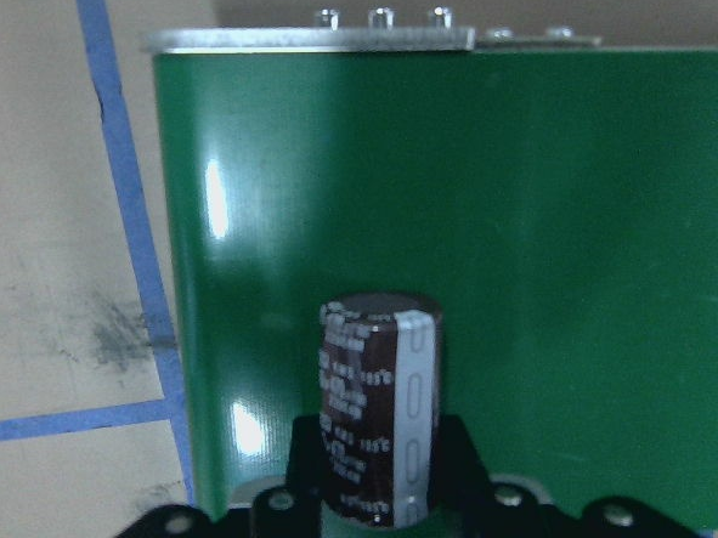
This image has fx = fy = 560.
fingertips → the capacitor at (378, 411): 3 cm
